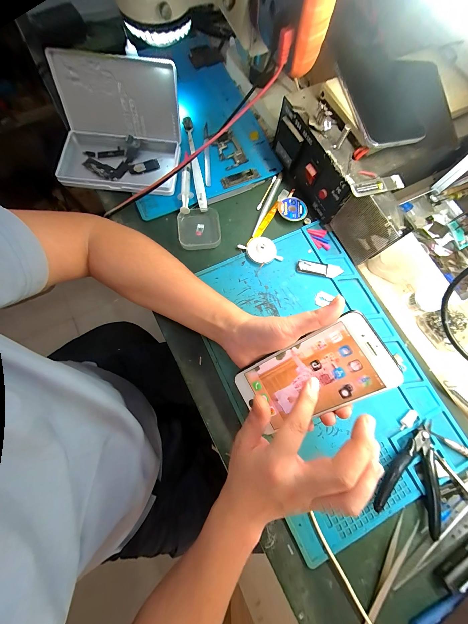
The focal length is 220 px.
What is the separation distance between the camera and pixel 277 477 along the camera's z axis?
0.614ft

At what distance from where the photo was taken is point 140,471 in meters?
0.34

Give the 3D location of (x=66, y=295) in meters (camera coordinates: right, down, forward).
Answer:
(-0.821, -0.079, 1.081)

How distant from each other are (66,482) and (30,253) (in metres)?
0.24

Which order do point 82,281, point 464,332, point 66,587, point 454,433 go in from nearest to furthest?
point 66,587 < point 454,433 < point 464,332 < point 82,281

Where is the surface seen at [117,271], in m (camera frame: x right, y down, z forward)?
(-0.138, -0.048, 0.261)

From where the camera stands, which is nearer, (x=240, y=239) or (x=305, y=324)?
(x=305, y=324)

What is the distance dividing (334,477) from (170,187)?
39.8 cm

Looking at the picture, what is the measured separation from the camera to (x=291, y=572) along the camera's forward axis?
245 mm

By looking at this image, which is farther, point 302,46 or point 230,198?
point 230,198

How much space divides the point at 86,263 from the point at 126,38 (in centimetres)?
33.1

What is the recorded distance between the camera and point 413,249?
327 mm

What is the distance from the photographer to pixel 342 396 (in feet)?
0.71

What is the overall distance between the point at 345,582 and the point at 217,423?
217 millimetres

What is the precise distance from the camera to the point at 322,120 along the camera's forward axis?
0.900 feet

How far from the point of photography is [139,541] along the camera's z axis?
0.42 metres

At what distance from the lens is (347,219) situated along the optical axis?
1.009ft

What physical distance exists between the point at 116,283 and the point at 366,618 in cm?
46.3

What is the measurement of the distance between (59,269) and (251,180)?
12.08 inches

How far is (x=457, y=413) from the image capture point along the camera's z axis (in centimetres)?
29.0

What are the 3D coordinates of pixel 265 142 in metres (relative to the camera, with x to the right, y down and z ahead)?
(0.054, -0.291, 0.380)

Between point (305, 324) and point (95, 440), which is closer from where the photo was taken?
point (305, 324)

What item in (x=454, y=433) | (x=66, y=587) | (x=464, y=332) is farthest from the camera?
(x=464, y=332)
